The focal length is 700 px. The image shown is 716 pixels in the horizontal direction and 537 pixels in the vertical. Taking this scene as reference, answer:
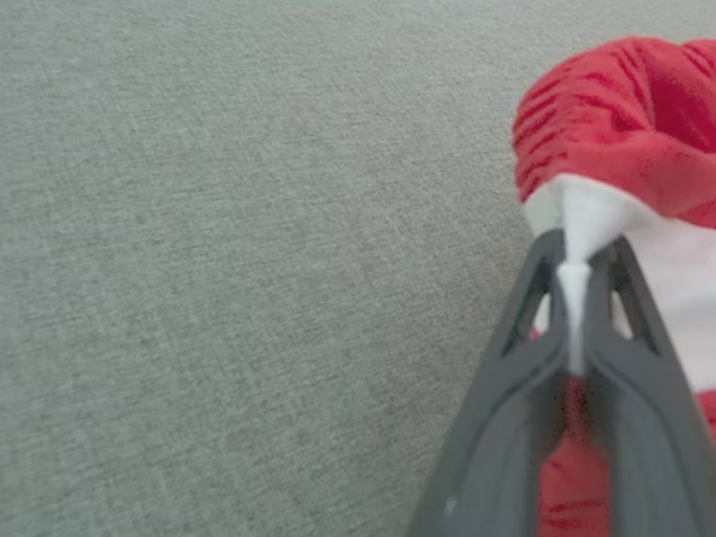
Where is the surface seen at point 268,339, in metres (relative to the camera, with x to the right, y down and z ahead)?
(-0.020, 0.016, 0.181)

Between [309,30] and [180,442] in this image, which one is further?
[309,30]

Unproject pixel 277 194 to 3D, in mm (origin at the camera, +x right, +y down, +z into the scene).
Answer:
(-23, -22, 216)

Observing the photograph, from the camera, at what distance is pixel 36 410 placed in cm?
16.4

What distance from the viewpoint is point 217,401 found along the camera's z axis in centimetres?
17.0

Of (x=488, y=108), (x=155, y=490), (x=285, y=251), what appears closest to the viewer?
(x=155, y=490)

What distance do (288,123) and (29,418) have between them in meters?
0.116

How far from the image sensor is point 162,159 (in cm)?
21.9

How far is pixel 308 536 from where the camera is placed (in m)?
0.154

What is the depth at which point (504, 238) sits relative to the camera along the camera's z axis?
21.9 centimetres

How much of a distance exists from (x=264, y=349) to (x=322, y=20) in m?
0.174

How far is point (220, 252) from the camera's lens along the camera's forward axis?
7.79 inches

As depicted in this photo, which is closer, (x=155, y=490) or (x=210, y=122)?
(x=155, y=490)

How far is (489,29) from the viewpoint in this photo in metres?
0.328

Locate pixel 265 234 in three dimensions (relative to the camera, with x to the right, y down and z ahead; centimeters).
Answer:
(-2.4, -1.0, 20.4)

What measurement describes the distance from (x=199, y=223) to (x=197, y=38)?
0.100 m

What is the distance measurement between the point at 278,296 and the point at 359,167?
59 mm

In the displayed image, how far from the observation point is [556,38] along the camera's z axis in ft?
1.103

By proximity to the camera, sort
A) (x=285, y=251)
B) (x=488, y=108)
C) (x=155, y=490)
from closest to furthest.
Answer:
(x=155, y=490) → (x=285, y=251) → (x=488, y=108)

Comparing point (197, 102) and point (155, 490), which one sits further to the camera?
point (197, 102)

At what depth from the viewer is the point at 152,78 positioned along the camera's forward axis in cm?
24.8

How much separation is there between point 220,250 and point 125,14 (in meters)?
0.130

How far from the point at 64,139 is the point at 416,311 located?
110 mm
